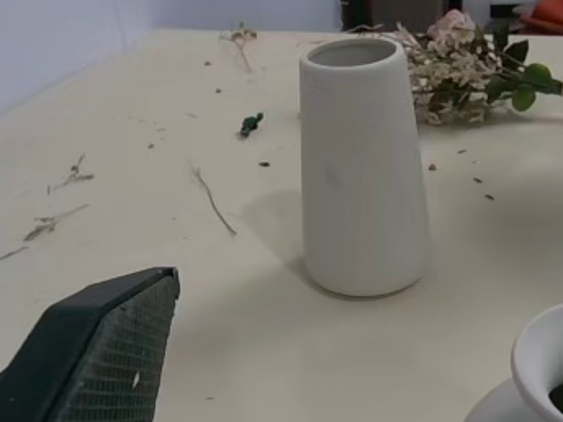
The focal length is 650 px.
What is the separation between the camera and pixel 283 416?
288 mm

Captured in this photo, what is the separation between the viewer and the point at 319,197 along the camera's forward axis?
33.4cm

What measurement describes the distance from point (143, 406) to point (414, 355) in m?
0.241

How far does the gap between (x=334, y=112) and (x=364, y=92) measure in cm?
1.7

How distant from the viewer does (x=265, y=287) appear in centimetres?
37.6

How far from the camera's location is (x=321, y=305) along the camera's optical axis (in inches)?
13.91

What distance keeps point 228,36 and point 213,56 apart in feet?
0.247

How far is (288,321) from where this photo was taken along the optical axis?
1.135 feet

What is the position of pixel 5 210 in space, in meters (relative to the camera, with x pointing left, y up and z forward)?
(0.210, 0.000, 0.516)

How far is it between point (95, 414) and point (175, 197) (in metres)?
0.428

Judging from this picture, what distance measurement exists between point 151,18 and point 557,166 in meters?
0.651

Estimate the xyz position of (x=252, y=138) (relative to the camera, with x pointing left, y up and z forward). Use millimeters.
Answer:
(24, 62, 568)

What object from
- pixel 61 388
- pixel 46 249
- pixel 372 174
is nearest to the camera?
pixel 61 388

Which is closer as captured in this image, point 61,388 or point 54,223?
point 61,388

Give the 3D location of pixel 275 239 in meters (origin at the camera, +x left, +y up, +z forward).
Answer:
(0.003, -0.019, 0.419)

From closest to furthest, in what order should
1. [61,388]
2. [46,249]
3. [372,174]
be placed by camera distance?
[61,388] → [372,174] → [46,249]

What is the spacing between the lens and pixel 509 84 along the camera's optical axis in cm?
52.6

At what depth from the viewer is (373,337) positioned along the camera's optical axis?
32.4cm

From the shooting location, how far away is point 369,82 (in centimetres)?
30.0

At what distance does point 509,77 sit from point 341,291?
0.935ft

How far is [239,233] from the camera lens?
0.434 m

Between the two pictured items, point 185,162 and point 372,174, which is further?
point 185,162

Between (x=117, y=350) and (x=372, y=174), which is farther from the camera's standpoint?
(x=372, y=174)
